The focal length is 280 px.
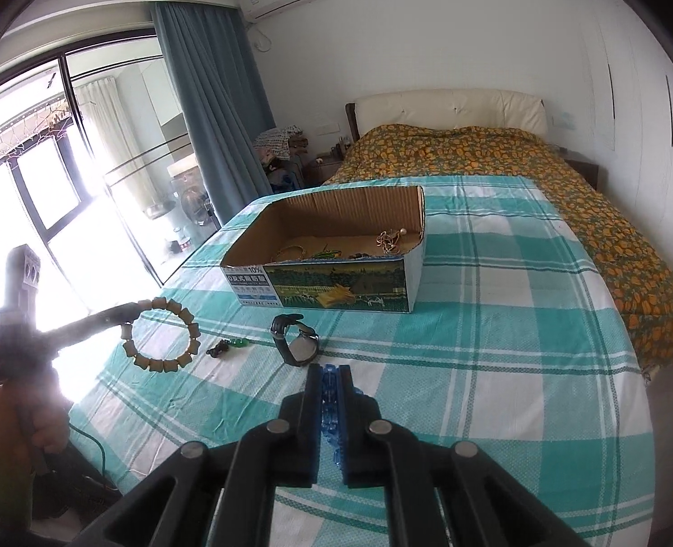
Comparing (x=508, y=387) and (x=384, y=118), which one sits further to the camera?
(x=384, y=118)

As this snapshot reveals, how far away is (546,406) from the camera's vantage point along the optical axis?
0.613 ft

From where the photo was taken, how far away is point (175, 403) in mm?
295

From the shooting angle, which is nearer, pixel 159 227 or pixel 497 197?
pixel 497 197

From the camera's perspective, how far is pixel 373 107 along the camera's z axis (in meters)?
2.056

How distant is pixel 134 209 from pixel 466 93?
342.4 centimetres

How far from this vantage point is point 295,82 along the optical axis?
219.6 centimetres

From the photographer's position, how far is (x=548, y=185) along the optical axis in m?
1.158

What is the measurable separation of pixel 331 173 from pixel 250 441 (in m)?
2.620

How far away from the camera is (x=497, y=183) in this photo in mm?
601

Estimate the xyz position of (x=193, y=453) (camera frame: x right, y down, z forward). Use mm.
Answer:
(-39, 48, 56)

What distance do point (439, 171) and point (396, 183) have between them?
41.12 inches

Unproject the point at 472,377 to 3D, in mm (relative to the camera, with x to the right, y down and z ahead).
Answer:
(139, 103, 242)

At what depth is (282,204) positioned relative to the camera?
0.522 meters

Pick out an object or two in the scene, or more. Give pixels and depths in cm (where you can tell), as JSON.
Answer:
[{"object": "black watch", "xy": [295, 342]}, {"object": "green bead", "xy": [223, 347], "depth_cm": 35.7}, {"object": "orange patterned quilt", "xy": [581, 211]}, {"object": "blue bead bracelet", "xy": [329, 405]}]

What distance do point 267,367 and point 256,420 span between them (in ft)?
0.238

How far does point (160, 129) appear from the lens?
7.341 feet

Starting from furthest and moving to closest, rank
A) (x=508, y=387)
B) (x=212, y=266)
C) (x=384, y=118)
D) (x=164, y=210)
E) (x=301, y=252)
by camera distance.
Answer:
(x=164, y=210) → (x=384, y=118) → (x=212, y=266) → (x=301, y=252) → (x=508, y=387)
